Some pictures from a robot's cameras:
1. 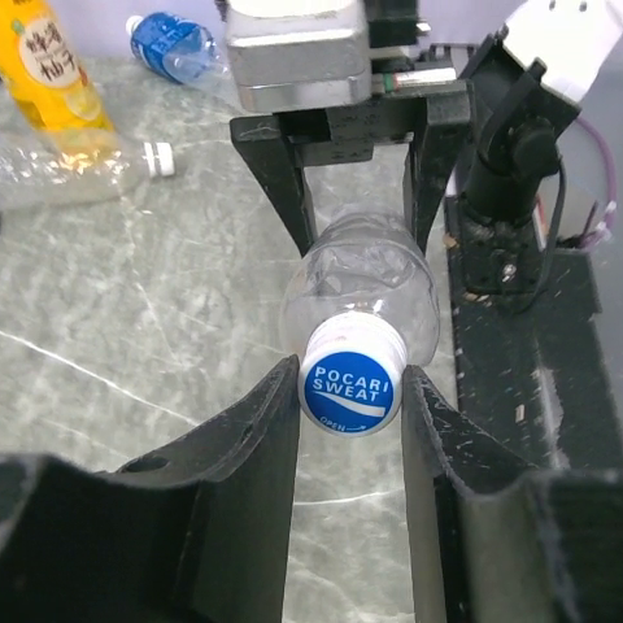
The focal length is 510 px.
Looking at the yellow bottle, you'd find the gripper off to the right in this shot.
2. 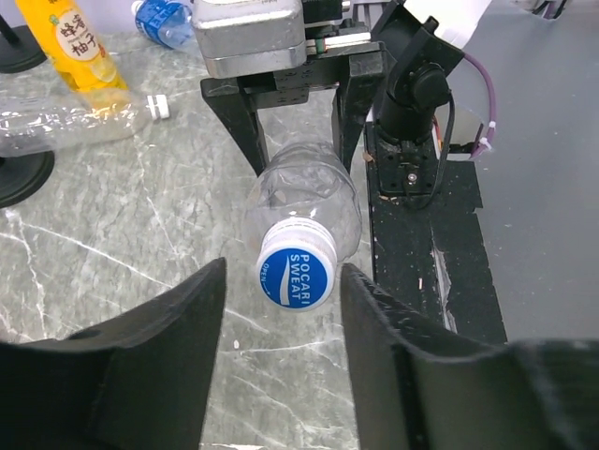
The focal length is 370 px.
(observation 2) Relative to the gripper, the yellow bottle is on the left.
